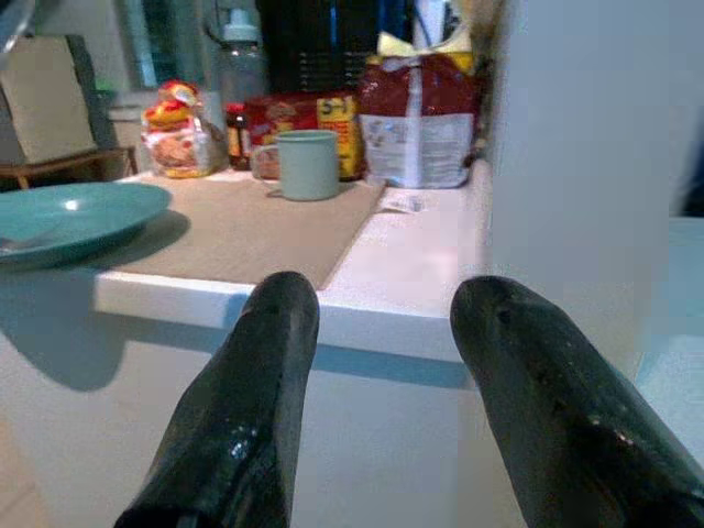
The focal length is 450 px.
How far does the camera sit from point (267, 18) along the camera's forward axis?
0.756 meters

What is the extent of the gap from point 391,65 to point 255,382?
575 mm

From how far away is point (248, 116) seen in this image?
2.135 feet

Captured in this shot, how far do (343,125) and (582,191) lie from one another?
1.403ft

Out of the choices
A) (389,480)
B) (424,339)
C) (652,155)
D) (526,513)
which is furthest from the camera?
(389,480)

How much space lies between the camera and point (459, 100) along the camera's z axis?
1.760ft

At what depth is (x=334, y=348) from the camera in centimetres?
32.0

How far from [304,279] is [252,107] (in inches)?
23.64

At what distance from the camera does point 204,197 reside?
581 millimetres

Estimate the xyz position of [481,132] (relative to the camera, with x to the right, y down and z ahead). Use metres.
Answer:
(0.160, -0.158, 0.549)

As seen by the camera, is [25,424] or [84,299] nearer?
[84,299]

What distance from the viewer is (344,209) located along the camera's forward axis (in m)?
0.510

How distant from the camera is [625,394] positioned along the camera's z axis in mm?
61

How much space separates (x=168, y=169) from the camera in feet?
2.244

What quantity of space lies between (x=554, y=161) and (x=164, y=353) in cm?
33.4

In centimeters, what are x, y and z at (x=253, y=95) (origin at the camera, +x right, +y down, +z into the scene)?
(-16.6, -28.0, 75.0)

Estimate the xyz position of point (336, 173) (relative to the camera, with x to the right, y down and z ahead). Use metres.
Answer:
(-0.020, -0.109, 0.556)

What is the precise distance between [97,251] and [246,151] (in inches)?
14.85

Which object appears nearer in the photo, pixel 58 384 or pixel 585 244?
pixel 585 244

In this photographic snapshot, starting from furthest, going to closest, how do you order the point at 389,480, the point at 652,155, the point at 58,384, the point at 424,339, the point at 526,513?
the point at 58,384
the point at 389,480
the point at 424,339
the point at 652,155
the point at 526,513

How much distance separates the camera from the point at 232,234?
17.58 inches

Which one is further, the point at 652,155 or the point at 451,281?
the point at 451,281

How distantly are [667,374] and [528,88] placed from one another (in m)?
0.255
